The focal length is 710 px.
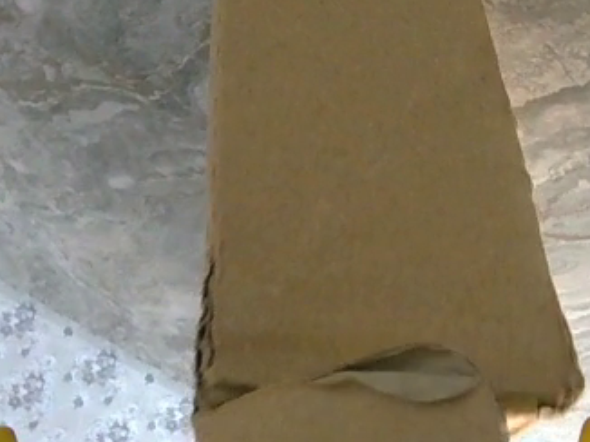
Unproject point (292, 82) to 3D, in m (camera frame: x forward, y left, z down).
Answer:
(0.113, 0.000, -0.022)

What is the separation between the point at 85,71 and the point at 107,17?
0.056m

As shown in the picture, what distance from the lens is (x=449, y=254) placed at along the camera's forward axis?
0.099m

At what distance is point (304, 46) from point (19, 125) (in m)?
0.395

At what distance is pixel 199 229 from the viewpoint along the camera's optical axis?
46.7cm

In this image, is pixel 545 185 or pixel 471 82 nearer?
pixel 471 82

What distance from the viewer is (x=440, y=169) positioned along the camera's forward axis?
0.350ft

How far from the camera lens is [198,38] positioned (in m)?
0.304

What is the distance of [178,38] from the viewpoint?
1.021 ft

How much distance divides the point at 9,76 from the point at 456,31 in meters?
0.357

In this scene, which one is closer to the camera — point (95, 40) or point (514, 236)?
point (514, 236)

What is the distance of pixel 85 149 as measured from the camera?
0.447 meters

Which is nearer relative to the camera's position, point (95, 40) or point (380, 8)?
point (380, 8)

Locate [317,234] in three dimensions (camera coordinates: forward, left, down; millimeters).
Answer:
(100, -3, 2)

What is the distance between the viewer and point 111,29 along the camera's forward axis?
32.8 cm

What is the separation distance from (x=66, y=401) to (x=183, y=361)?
17.7 centimetres

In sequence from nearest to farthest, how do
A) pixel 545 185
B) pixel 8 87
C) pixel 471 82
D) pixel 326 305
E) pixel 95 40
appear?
pixel 326 305
pixel 471 82
pixel 545 185
pixel 95 40
pixel 8 87

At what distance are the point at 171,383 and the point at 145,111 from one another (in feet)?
1.891

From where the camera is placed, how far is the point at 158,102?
362 millimetres

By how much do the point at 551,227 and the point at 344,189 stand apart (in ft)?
0.734

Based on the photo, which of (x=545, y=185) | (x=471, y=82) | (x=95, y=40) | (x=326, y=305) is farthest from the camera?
(x=95, y=40)

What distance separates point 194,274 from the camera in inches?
21.33

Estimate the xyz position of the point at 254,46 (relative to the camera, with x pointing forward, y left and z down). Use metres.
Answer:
(0.116, 0.007, -0.029)
